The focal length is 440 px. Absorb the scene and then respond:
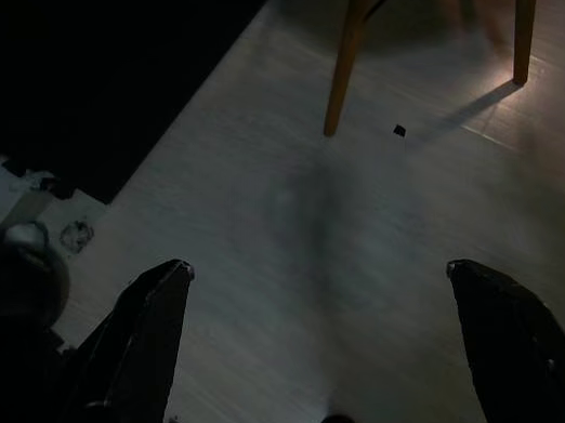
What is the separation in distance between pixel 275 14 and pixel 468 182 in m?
0.524

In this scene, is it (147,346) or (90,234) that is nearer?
(147,346)

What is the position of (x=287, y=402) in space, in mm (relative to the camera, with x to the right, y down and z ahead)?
(8, 313, 707)

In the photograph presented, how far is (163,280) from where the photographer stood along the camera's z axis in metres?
0.093

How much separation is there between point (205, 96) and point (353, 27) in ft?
1.205

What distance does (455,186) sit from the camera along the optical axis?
31.21 inches

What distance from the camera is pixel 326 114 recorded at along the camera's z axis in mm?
809

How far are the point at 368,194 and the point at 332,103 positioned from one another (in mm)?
175

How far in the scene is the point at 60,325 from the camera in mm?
821

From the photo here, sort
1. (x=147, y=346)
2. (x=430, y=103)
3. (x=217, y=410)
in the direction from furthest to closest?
(x=430, y=103)
(x=217, y=410)
(x=147, y=346)

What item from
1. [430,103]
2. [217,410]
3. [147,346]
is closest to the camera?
[147,346]

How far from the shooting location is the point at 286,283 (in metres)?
0.771

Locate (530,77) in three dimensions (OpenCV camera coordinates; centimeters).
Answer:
(47.4, -25.6, 84.1)

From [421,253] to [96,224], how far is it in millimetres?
615

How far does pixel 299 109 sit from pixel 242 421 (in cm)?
57.7

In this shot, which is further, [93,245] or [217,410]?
[93,245]

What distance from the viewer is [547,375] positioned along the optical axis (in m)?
0.069

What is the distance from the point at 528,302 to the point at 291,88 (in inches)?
33.53

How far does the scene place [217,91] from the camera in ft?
2.981

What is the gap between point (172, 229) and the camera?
83.8cm

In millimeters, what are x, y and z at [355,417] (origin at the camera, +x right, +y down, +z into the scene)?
(117, 329, 690)

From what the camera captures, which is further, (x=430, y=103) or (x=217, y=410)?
(x=430, y=103)

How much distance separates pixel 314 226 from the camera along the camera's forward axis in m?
0.801
